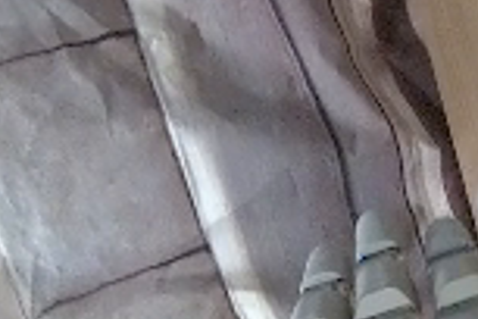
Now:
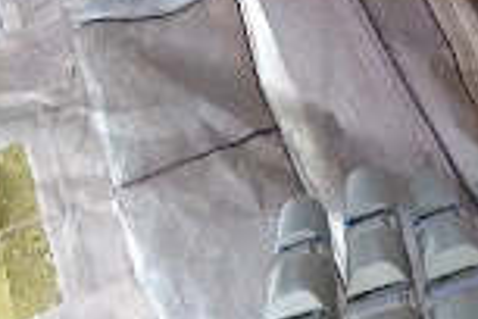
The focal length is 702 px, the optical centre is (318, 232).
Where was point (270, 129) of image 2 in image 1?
[126, 32]
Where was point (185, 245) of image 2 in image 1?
[21, 146]
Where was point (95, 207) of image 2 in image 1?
out of view
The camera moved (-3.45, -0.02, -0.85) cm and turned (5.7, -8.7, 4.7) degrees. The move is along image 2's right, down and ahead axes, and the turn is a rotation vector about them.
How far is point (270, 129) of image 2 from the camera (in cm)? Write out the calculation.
Match in image 1: (126, 32)
Lens distortion: small, but non-square pixels can throw off triangulation
Depth ≈ 60.3 cm
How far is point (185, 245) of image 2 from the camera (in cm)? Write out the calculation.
Match in image 1: (21, 146)
Lens distortion: small, but non-square pixels can throw off triangulation
Depth ≈ 55.8 cm
